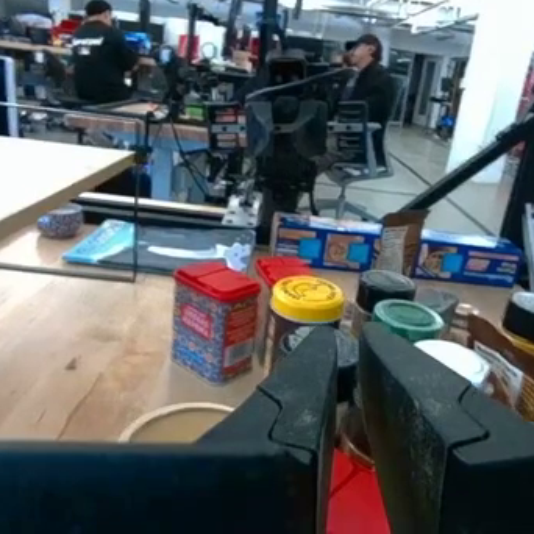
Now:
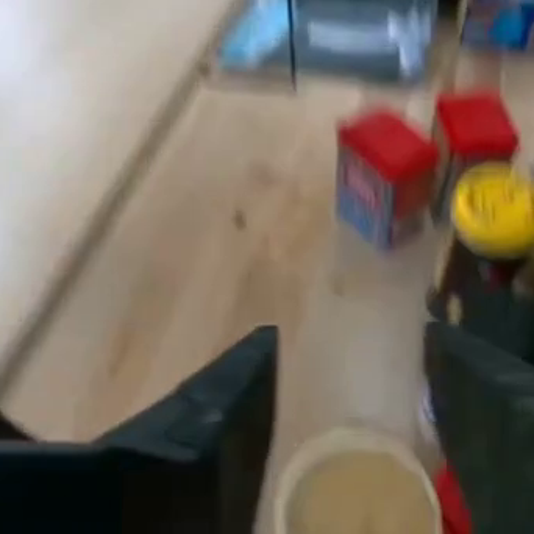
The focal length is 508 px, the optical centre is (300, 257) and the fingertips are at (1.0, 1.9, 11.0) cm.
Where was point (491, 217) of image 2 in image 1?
[301, 297]
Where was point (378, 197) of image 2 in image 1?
[211, 324]
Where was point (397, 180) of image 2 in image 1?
[227, 303]
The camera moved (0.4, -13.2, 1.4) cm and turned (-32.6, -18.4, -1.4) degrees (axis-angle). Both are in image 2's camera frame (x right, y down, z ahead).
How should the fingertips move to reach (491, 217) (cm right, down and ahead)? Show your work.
Same point in image 1: (301, 297)
Lens distortion: small
Corrected for the turn = (301, 297) rotated by (32.6, 18.4, 1.4) degrees = (490, -22)
Parallax in y = -22 − 217 = -239 px
Pixels from centre = -22 − 257 = -279 px
Depth = (focal length × move down − pixels from centre × move ahead) / parallax = (508 × (-13.2) − (-279) × 1.4) / (-239) = (-6705.6 − (-390.6)) / (-239) = -6315 / (-239) = 26.4 cm
Right of the camera = (x − centre x) × depth / focal length = (491 − 300) × 26.4 / 508 = 9.9 cm
Down from the camera = (y − centre y) × depth / focal length = (217 − 257) × 26.4 / 508 = -2.1 cm
From the fingertips = (right, down, depth) − fingertips = (9.9, -2.1, 26.4) − (1.0, 1.9, 11.0) = (8.9, -4.0, 15.4) cm
Between the fingers? no
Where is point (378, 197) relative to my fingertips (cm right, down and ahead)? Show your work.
Same point in image 1: (211, 324)
Lens distortion: small
Corrected for the turn = (211, 324) rotated by (32.6, 18.4, 1.4) degrees = (382, 16)
Parallax in y = 16 − 197 = -181 px
Pixels from centre = 16 − 257 = -241 px
Depth = (focal length × move down − pixels from centre × move ahead) / parallax = (508 × (-13.2) − (-241) × 1.4) / (-181) = (-6705.6 − (-337.4)) / (-181) = -6368.2 / (-181) = 35.2 cm
Right of the camera = (x − centre x) × depth / focal length = (378 − 300) × 35.2 / 508 = 5.4 cm
Down from the camera = (y − centre y) × depth / focal length = (197 − 257) × 35.2 / 508 = -4.2 cm
From the fingertips = (right, down, depth) − fingertips = (5.4, -4.2, 35.2) − (1.0, 1.9, 11.0) = (4.4, -6.1, 24.2) cm
Between the fingers? no
